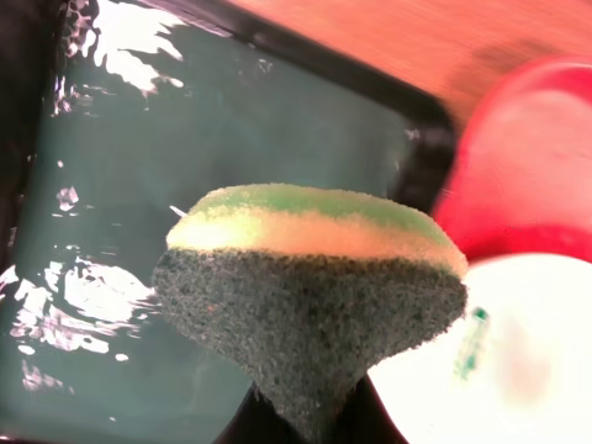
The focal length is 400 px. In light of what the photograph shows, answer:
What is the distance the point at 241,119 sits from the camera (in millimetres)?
194

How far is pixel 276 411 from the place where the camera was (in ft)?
0.218

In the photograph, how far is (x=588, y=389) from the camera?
0.245 m

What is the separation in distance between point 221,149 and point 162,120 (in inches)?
1.20

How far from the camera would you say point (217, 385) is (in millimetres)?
238

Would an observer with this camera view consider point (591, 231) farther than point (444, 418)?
No

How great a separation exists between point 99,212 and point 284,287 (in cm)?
17.4

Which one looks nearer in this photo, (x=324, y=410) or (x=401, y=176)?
(x=324, y=410)

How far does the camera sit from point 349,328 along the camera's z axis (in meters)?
0.064

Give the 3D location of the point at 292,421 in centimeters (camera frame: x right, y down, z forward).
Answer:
(0.0, 3.3, 6.7)

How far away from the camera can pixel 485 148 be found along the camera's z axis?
20.4cm

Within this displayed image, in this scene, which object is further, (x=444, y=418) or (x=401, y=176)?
(x=444, y=418)

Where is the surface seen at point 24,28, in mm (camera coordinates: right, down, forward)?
(-113, -80, 171)

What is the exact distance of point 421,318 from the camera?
0.222 feet

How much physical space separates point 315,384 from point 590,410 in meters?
0.280

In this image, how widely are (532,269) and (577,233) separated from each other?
0.036 meters

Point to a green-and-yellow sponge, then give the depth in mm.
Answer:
(308, 284), 61 mm

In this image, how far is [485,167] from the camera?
0.207 metres
